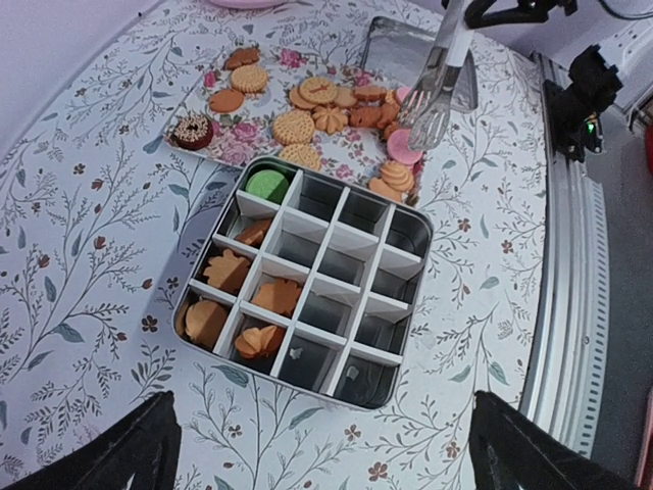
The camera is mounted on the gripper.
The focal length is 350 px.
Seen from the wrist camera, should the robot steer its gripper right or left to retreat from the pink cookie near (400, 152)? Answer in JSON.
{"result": "left"}
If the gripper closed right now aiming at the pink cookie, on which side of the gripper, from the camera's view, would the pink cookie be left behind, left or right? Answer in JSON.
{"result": "right"}
